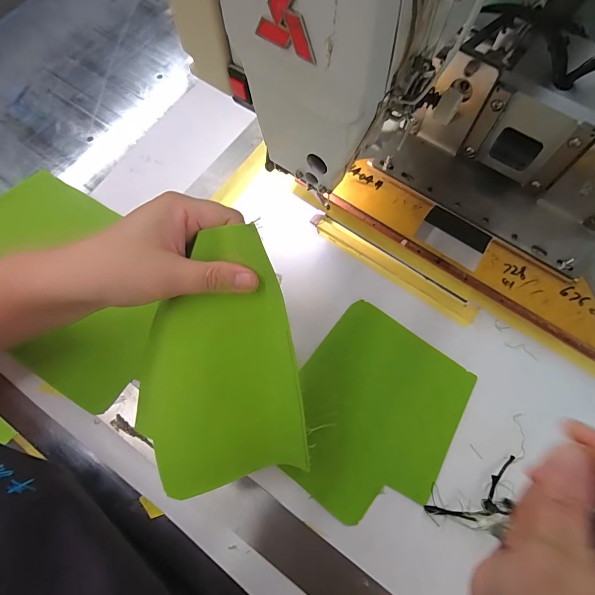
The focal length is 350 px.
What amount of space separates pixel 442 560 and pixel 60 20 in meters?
0.763

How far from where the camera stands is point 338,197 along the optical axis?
0.357 meters

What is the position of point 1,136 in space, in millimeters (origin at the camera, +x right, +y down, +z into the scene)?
(-354, -190, 439)

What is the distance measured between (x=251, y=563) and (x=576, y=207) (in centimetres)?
42.5

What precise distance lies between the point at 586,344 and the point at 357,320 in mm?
202

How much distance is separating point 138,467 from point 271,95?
31.5 centimetres

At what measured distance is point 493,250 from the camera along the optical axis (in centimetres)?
33.0

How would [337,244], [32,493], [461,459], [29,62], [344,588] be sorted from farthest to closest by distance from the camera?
1. [29,62]
2. [337,244]
3. [461,459]
4. [344,588]
5. [32,493]

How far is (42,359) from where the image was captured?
0.337m

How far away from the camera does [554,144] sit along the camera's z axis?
302 mm

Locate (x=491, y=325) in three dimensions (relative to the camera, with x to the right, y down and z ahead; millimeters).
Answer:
(189, 28, 332)

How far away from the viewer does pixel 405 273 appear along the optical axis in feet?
1.160

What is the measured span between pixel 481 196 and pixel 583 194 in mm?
80

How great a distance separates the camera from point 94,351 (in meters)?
0.343

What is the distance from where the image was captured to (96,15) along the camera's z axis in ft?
1.655

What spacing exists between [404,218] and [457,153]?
8.6cm

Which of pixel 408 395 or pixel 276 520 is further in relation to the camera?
pixel 408 395

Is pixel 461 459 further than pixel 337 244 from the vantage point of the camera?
No

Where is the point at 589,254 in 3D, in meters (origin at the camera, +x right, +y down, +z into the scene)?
(0.278, -0.040, 0.326)

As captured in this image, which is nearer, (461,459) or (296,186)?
(461,459)

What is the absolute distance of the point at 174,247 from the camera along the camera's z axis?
212mm

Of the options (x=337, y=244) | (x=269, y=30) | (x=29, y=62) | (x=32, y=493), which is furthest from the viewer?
(x=29, y=62)

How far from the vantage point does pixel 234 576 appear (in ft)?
0.866
